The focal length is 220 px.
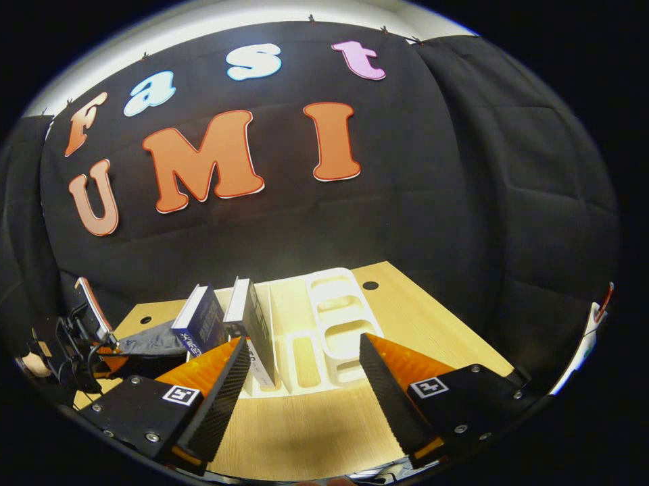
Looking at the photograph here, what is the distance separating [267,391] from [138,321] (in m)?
0.583

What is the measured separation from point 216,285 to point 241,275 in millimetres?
116

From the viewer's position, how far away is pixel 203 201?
1.947 ft

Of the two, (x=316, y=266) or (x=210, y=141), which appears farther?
(x=316, y=266)

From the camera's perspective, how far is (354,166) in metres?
0.698

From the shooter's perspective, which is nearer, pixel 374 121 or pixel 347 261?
pixel 374 121

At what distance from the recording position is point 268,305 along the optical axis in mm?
490

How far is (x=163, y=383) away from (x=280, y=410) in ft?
1.246

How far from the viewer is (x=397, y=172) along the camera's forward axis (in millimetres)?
750

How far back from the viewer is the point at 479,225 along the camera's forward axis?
0.819 m

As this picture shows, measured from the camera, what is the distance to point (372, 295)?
67.4 cm

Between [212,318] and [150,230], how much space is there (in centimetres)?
49.4

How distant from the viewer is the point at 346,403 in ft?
0.991

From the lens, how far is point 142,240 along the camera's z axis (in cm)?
56.1

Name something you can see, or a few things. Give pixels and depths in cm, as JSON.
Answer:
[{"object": "leaning books", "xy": [226, 320], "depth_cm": 27.2}]

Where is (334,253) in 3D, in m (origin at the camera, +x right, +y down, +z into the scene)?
(0.041, 0.045, 0.818)

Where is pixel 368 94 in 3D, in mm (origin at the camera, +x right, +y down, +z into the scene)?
(183, -610, 598)

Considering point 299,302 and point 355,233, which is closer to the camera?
point 299,302
